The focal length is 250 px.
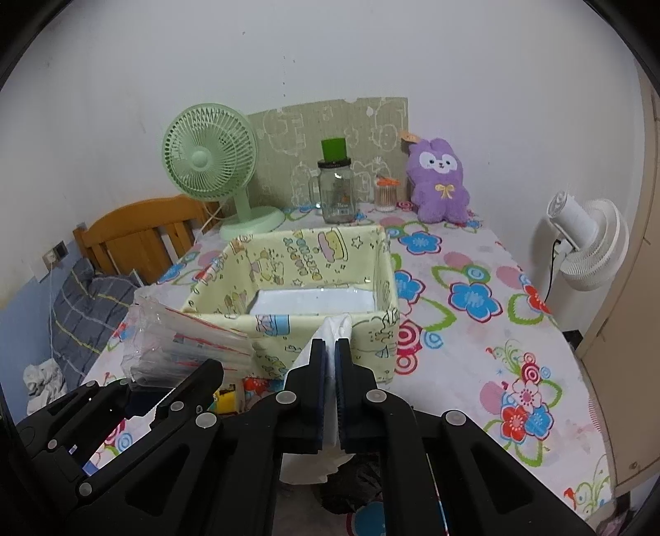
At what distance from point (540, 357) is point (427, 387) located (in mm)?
152

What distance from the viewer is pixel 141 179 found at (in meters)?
0.649

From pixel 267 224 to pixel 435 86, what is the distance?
54.4cm

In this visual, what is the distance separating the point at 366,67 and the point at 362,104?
4.01 inches

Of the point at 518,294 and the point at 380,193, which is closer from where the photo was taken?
the point at 518,294

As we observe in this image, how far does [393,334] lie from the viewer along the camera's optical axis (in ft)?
0.611

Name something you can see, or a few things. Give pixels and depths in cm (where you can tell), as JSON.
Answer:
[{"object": "white folded tissue pack", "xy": [330, 346]}, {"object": "yellow fabric bin", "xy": [297, 267], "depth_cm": 32.8}, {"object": "flowered tablecloth", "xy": [473, 330], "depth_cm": 26.6}]

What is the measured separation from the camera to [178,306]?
376 millimetres

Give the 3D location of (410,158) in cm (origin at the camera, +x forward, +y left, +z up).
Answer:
(51.6, -18.9, 28.5)

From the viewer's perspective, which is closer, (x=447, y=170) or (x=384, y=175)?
(x=447, y=170)

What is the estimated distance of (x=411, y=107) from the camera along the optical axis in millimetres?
485

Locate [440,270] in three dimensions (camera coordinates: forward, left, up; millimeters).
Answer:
(370, -176, 19)

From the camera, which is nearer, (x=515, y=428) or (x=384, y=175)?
(x=515, y=428)

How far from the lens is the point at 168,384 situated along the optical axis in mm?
111

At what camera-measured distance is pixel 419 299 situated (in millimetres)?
325

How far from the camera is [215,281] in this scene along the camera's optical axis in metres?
0.263

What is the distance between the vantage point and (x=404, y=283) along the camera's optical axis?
1.161 ft

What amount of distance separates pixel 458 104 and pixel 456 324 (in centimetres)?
55.0
